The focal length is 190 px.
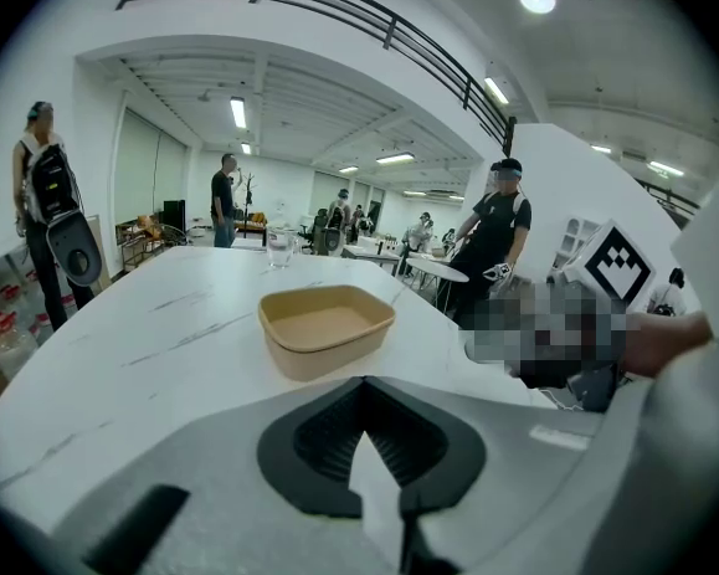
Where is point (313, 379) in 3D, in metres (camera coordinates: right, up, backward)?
(-0.048, -0.097, -0.183)

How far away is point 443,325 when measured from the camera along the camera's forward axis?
1.196ft

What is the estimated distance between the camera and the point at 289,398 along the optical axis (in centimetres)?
15.4

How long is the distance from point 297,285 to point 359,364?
0.241 meters

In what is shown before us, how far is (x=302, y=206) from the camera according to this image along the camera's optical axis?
17.757ft

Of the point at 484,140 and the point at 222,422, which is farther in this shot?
the point at 484,140

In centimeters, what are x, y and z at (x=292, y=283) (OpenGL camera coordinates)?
(-14.6, 0.8, -39.4)

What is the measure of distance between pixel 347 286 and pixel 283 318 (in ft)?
0.374

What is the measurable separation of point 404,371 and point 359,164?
18.150ft

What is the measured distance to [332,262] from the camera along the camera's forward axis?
0.606m

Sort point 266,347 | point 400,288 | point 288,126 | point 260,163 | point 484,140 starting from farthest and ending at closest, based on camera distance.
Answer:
point 260,163 > point 288,126 > point 484,140 > point 400,288 > point 266,347

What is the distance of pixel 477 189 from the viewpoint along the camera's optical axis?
2.566m

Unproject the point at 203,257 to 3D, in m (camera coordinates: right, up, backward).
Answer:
(-0.418, 0.081, -0.412)

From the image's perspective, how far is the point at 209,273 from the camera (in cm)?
34.2

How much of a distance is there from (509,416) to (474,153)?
3556 millimetres

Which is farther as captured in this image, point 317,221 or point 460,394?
point 317,221

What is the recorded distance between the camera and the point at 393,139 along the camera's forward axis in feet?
10.346

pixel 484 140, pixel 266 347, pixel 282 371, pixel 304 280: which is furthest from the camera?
pixel 484 140

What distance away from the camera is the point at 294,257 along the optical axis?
0.571 metres

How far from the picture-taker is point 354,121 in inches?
104.72

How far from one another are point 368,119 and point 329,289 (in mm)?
3632

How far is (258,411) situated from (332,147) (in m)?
5.269
